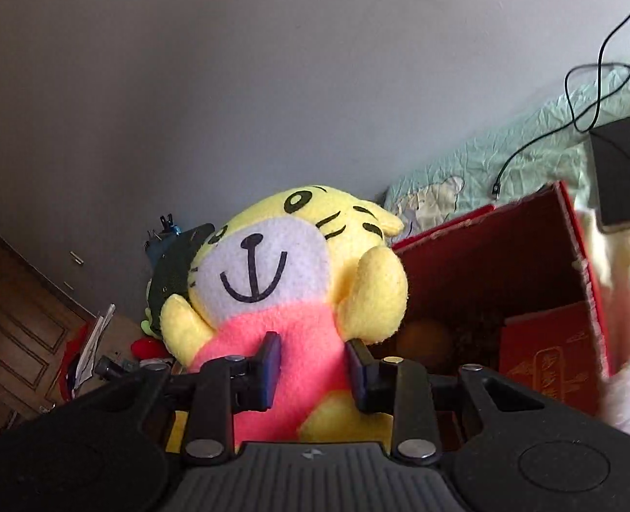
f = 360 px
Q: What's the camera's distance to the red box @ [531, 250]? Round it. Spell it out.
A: twenty-three centimetres
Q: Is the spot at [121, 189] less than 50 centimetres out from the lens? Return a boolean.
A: false
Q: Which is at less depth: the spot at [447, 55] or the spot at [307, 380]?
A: the spot at [307, 380]
